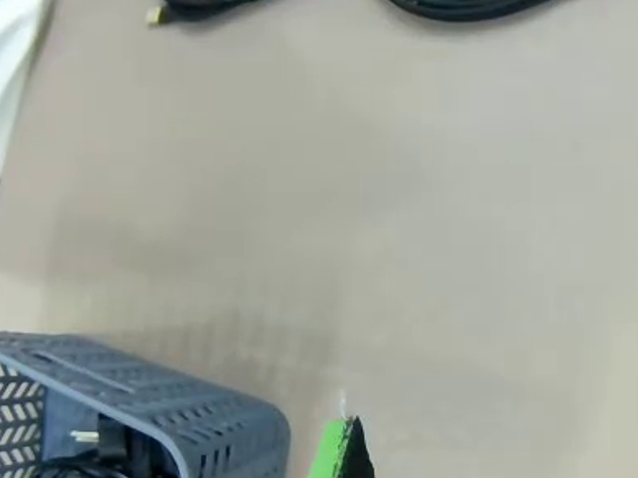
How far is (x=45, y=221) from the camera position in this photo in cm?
44.1

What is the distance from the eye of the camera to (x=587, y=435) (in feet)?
0.949

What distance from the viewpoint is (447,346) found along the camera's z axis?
32.3cm

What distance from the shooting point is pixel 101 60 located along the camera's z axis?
438 mm

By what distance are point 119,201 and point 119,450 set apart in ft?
0.564

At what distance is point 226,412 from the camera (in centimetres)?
31.2

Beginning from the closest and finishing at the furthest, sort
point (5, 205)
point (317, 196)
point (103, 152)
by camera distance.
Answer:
1. point (317, 196)
2. point (103, 152)
3. point (5, 205)

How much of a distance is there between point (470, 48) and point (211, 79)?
6.85 inches

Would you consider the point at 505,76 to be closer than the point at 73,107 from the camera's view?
Yes

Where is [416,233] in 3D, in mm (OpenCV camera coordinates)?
(55, -3, 336)

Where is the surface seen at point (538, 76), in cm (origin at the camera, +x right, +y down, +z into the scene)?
(12.4, -9.5, 31.9)

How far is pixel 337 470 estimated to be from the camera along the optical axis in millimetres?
115

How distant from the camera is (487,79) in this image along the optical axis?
330 millimetres

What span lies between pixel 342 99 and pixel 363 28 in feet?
0.160

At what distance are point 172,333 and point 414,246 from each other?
171 mm

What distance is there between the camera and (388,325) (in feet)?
1.102

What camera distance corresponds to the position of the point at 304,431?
0.348 meters

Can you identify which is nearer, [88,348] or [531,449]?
[531,449]

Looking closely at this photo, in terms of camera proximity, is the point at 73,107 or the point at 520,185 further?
the point at 73,107

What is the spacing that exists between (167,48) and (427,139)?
0.679 ft

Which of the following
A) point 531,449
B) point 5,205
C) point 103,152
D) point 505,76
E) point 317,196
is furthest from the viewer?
point 5,205

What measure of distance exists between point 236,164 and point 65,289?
0.170 metres

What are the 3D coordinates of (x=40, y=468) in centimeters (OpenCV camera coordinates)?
(-21.1, 16.6, 38.9)
